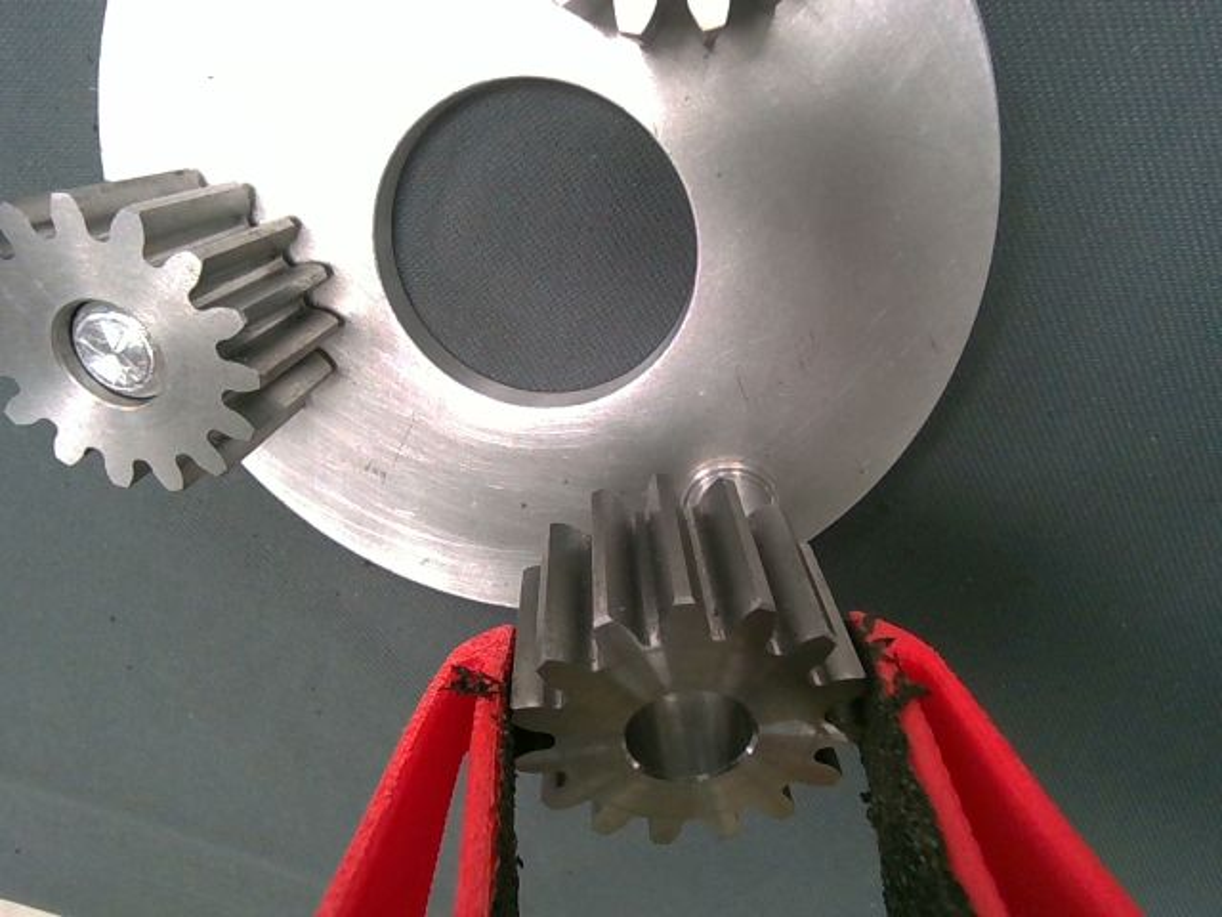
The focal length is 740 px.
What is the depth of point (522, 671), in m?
0.084
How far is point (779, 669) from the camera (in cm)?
8.1
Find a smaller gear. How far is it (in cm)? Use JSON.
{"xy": [163, 333], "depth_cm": 9.4}
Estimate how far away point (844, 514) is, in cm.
14.0
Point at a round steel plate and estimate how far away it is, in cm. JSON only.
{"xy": [829, 138], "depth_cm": 10.4}
